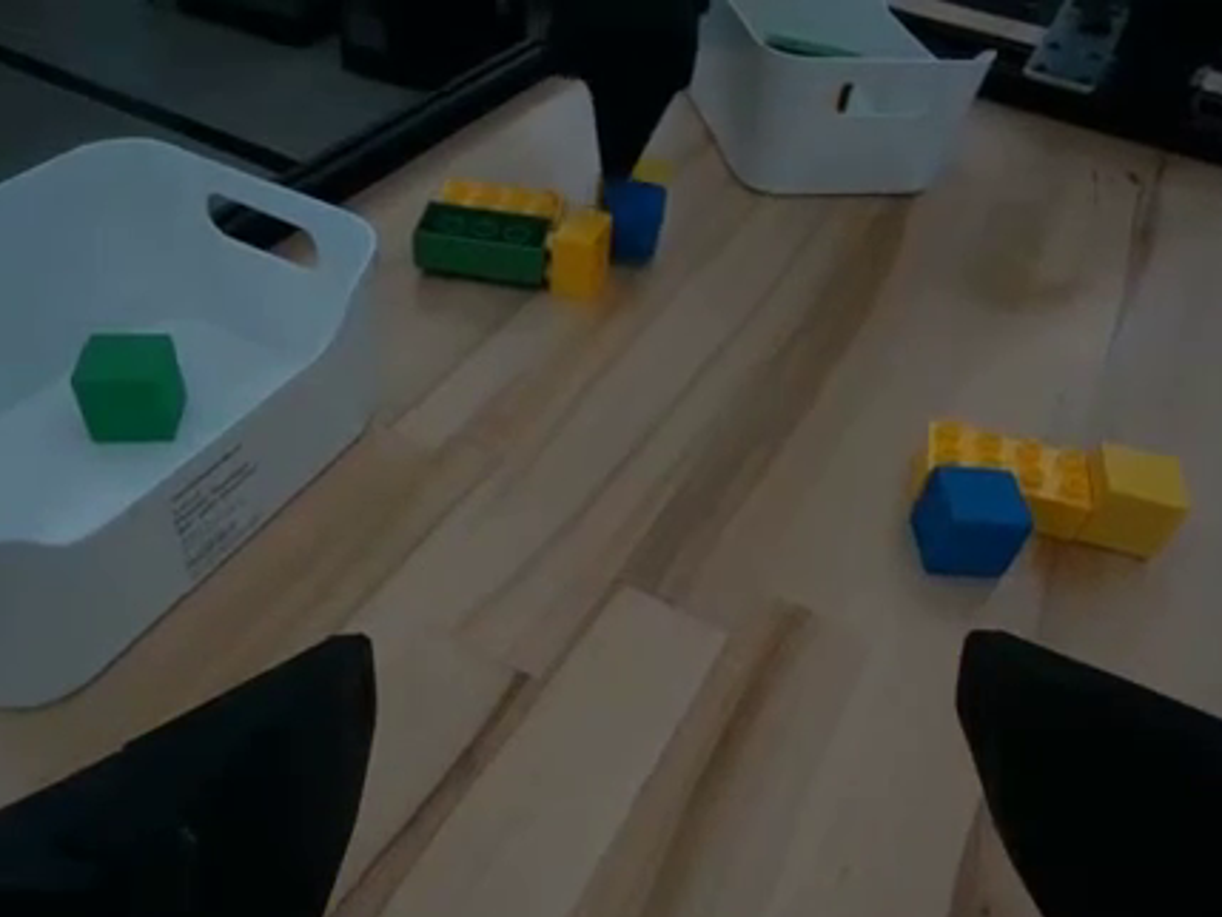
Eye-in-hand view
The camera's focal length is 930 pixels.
Determine whether the small blue cube @ [969, 516] is narrower than 5.9cm. -> Yes
If I'm looking through this camera, how far away is the small blue cube @ [969, 516]? -> The range from the camera to the small blue cube @ [969, 516] is 32.8cm.
In this picture, how far from the camera is the green block @ [126, 371]? -> The green block @ [126, 371] lies at roughly 33.7cm from the camera.
